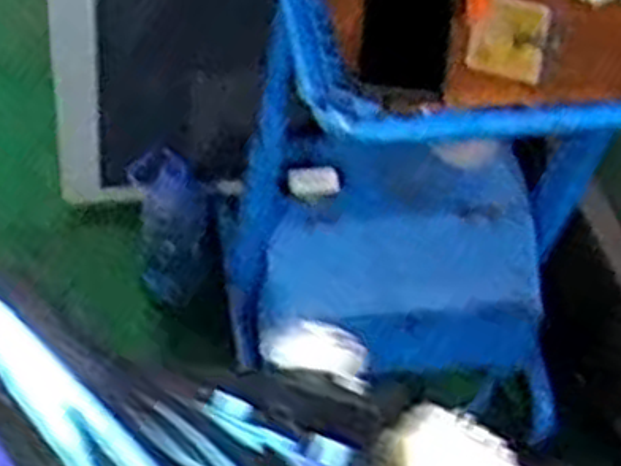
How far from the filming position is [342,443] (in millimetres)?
348

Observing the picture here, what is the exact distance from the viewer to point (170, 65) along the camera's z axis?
133.6cm

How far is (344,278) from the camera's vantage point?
4.363 ft

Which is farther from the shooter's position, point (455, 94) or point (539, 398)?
point (539, 398)

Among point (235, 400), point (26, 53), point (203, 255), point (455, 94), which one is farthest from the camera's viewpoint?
point (26, 53)

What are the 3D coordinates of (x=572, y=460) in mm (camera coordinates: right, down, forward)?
(323, 283, 1454)

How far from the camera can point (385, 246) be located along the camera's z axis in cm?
133.1

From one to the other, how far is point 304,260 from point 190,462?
1.012 m

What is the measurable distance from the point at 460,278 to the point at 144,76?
44.0 cm

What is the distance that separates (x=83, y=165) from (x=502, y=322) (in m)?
0.552

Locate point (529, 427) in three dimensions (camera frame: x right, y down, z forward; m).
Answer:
(0.271, 0.242, 1.453)

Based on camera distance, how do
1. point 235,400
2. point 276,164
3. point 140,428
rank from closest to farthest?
point 140,428 < point 235,400 < point 276,164

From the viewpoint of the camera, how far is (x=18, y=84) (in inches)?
69.94

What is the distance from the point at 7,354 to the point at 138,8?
3.385 feet

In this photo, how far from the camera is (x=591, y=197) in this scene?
1.369 m

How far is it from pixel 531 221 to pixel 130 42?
0.541 m

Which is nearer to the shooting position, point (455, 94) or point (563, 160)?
point (455, 94)

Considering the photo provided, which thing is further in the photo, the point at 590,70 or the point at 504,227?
the point at 504,227

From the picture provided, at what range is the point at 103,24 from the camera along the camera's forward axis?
4.200 ft

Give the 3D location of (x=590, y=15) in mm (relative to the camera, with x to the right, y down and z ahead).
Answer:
(238, -187, 1006)

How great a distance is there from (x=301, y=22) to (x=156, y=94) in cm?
41.7

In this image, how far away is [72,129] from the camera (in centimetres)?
143.3

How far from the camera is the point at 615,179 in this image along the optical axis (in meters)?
1.378
